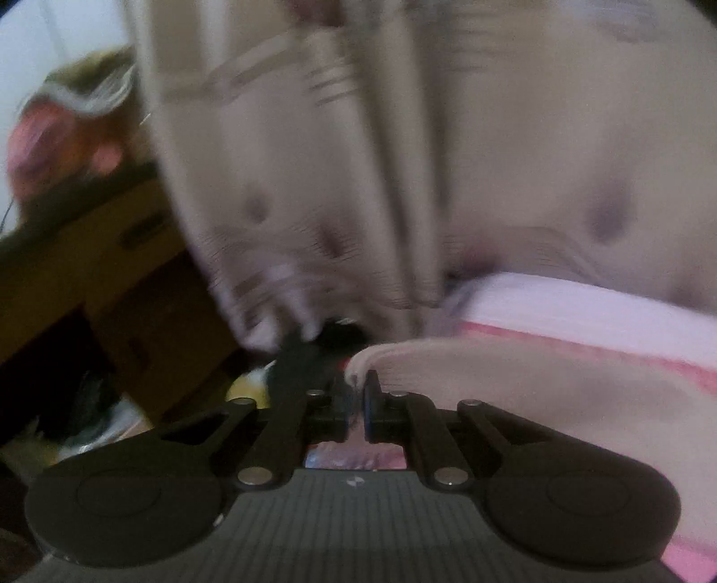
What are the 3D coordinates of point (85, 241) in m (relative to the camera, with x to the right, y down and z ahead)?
(-0.431, -0.088, 0.396)

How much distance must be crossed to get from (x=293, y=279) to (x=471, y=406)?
19.94 inches

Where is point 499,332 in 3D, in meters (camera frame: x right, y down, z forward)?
(0.128, 0.032, 0.268)

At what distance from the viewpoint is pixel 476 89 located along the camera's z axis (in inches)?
9.44

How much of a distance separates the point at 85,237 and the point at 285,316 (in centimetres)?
39.8

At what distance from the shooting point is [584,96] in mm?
213

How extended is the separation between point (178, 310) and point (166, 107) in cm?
37.1

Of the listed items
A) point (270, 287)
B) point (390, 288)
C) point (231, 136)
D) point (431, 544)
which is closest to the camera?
point (431, 544)

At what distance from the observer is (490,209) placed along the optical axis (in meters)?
0.319

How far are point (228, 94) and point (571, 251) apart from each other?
551 mm

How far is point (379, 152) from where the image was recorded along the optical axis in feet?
1.036

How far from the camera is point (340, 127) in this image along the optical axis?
1.014 feet

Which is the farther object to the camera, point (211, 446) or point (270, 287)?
point (270, 287)

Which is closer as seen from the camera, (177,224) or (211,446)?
(211,446)

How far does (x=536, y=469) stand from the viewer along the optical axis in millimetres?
54

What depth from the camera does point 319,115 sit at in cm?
31.8

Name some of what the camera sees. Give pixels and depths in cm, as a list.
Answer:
- bed stand brown cardboard boxes (90,251): 40.5 cm

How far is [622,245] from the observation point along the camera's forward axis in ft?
0.913
